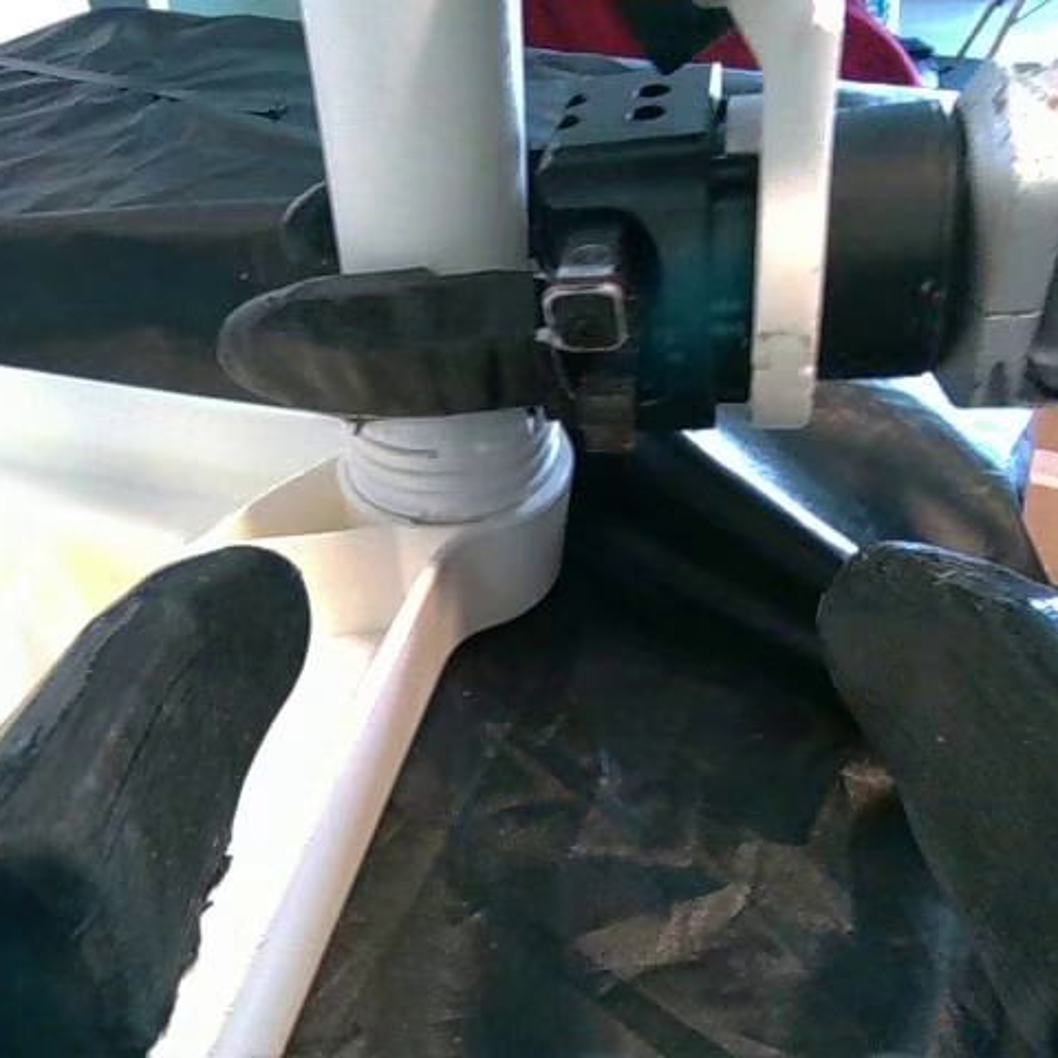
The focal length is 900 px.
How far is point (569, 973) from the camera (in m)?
0.141
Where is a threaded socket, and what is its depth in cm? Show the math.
Position in the image: (457, 494)
Opposite edges: (338, 478), (571, 460)
Apparent size = sqrt((571 - 338)^2 + (478 - 460)^2) = 234 px
Real size: about 4.9 cm
Depth = focal length * real size / apparent size = 900 * 4.9 / 234 = 18.8 cm
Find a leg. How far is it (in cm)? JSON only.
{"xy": [413, 133], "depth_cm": 14.7}
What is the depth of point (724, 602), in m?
0.195
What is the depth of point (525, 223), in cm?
16.0
